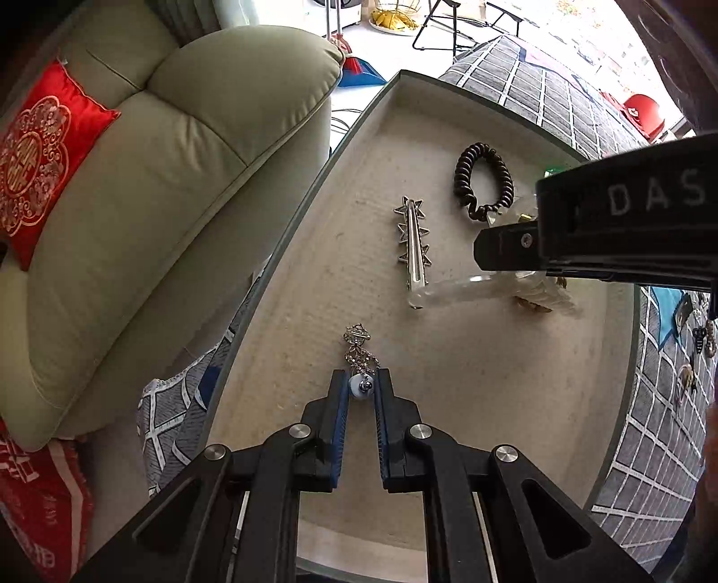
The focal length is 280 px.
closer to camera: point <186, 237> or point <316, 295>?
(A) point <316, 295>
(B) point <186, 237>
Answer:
A
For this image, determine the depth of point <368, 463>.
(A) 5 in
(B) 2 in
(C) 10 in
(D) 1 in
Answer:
A
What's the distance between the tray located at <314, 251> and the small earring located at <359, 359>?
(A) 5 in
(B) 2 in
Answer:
B
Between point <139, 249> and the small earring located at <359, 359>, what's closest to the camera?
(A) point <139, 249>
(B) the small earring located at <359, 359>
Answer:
B
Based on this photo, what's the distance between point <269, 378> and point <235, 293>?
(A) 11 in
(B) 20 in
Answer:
B
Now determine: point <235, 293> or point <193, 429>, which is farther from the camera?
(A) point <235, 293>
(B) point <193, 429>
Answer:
A
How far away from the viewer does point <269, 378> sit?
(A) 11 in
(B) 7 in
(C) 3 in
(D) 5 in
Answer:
D
